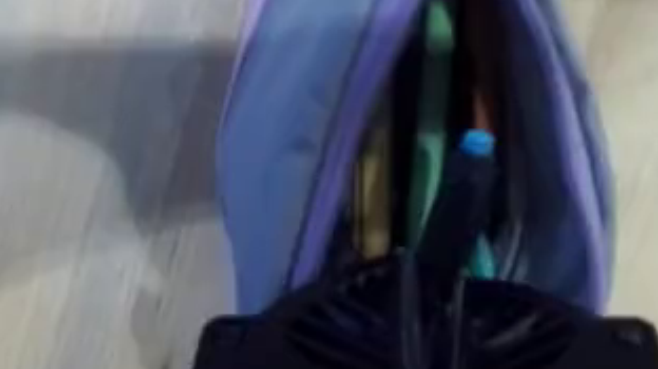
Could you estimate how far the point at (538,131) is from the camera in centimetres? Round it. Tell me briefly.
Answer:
Approximately 22 centimeters.
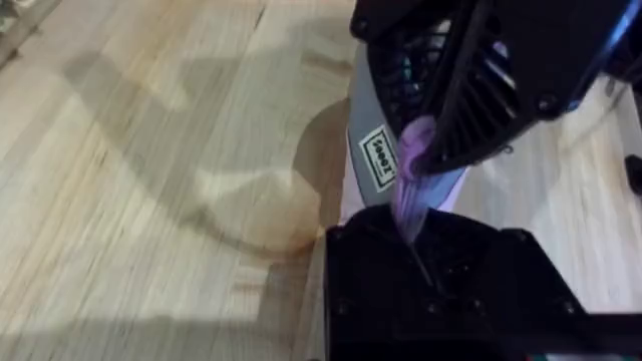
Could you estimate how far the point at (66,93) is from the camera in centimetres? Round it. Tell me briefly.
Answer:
Approximately 24 centimeters.
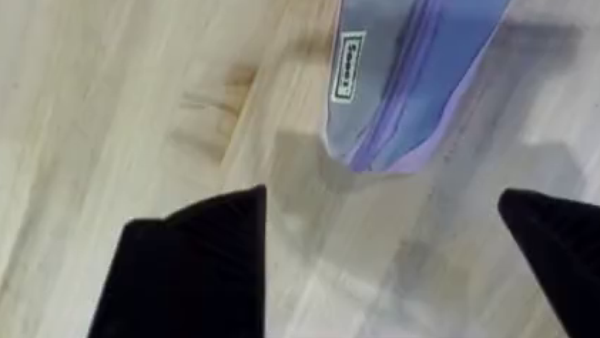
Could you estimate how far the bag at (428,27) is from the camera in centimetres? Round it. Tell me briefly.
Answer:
Approximately 25 centimeters.
